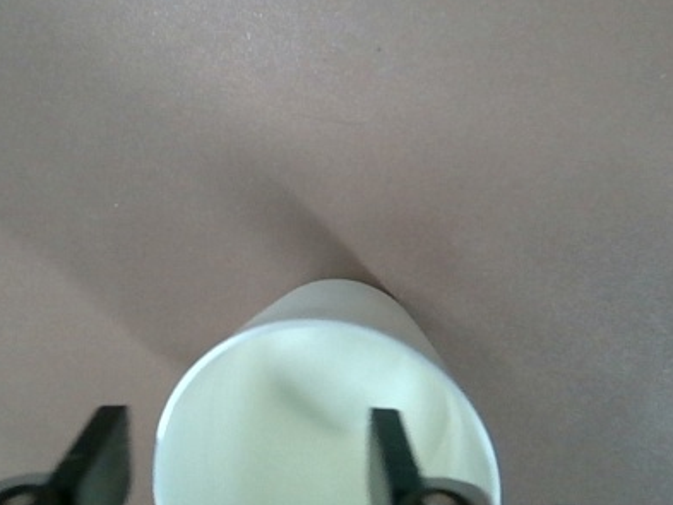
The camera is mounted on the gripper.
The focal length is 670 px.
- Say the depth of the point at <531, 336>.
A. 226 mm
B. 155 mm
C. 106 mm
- A. 226 mm
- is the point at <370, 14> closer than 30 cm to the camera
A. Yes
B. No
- A. Yes
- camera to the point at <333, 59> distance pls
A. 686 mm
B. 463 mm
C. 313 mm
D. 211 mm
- D. 211 mm
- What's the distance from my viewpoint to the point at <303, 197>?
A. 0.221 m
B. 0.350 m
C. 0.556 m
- A. 0.221 m
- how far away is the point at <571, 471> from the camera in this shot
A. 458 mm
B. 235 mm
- B. 235 mm
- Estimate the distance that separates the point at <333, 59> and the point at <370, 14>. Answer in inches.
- 0.7 in.
